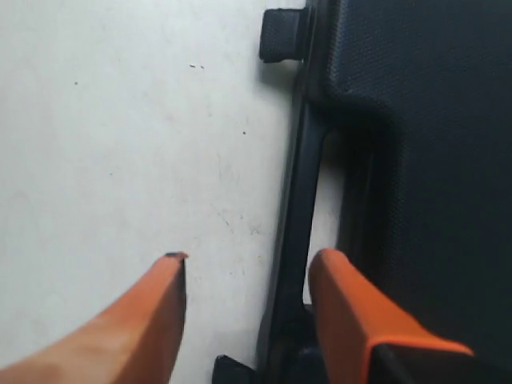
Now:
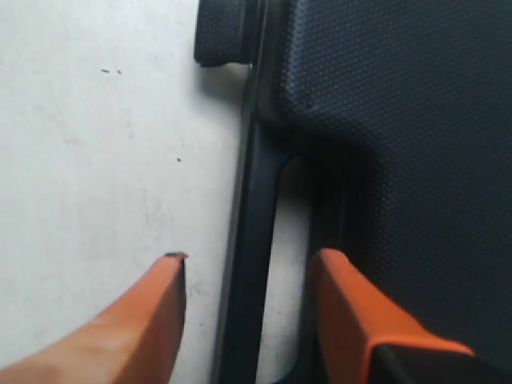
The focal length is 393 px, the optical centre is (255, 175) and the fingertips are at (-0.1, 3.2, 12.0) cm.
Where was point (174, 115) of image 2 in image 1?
[241, 99]
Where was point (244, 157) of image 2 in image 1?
[296, 131]
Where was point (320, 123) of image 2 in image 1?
[353, 103]
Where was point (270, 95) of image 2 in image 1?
[317, 82]
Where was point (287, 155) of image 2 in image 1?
[327, 127]
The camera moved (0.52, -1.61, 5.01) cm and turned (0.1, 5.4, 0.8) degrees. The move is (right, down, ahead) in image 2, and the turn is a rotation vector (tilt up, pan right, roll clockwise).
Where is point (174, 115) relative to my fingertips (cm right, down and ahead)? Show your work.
Match in image 1: (241, 99)
Lens distortion: small
Corrected for the turn = (241, 99) rotated by (-0.1, -5.4, -0.8) degrees = (203, 100)
Shift in x = 203 − 174 = 29 px
Pixels from centre = 203 − 255 = -52 px
Depth = (focal length × move right − pixels from centre × move ahead) / shift = (393 × 0.52 − (-52) × 5.01) / 29 = (204.36 − (-260.52)) / 29 = 464.88 / 29 = 16.0 cm
Right of the camera = (x − centre x) × depth / focal length = (174 − 255) × 16.0 / 393 = -3.3 cm
Down from the camera = (y − centre y) × depth / focal length = (115 − 175) × 16.0 / 393 = -2.4 cm
From the fingertips = (right, down, depth) − fingertips = (-3.3, -2.4, 16.0) − (-0.1, 3.2, 12.0) = (-3.2, -5.6, 4.0) cm
Between the fingers? no
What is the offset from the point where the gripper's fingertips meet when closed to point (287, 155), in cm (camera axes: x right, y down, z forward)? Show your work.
Match in image 1: (327, 127)
Lens distortion: small
Corrected for the turn = (327, 127) rotated by (-0.1, -5.4, -0.8) degrees = (289, 128)
Shift in y = 128 − 155 = -27 px
Pixels from centre = 128 − 175 = -47 px
Depth = (focal length × move down − pixels from centre × move ahead) / shift = (393 × (-1.61) − (-47) × 5.01) / (-27) = (-632.73 − (-235.47)) / (-27) = -397.26 / (-27) = 14.7 cm
Right of the camera = (x − centre x) × depth / focal length = (287 − 255) × 14.7 / 393 = 1.2 cm
Down from the camera = (y − centre y) × depth / focal length = (155 − 175) × 14.7 / 393 = -0.7 cm
From the fingertips = (right, down, depth) − fingertips = (1.2, -0.7, 14.7) − (-0.1, 3.2, 12.0) = (1.3, -3.9, 2.7) cm
Between the fingers? no
